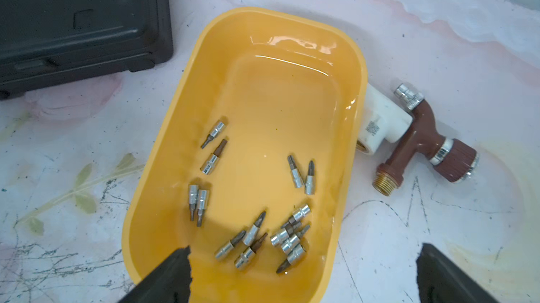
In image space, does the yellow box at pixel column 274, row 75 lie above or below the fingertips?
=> above
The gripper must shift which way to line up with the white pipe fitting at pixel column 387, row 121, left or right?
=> right
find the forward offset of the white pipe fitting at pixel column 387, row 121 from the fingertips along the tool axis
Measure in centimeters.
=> roughly 15.4cm
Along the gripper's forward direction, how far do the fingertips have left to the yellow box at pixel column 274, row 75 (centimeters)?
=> roughly 21.6cm
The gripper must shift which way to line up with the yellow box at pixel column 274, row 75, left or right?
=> left
